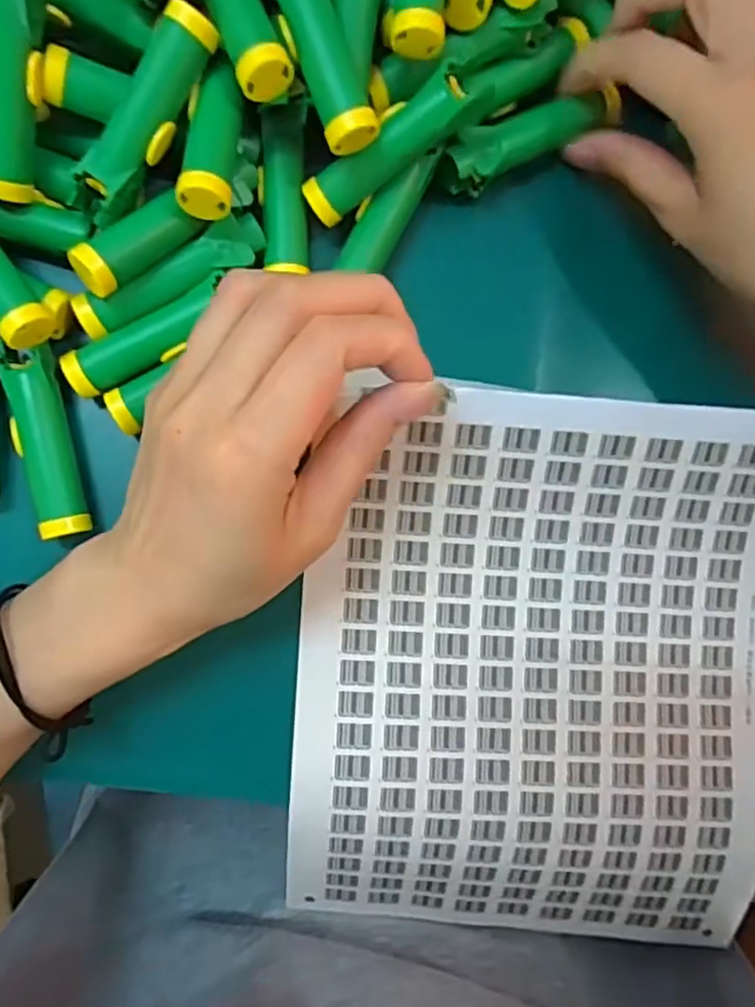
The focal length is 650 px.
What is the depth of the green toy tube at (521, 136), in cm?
27.5
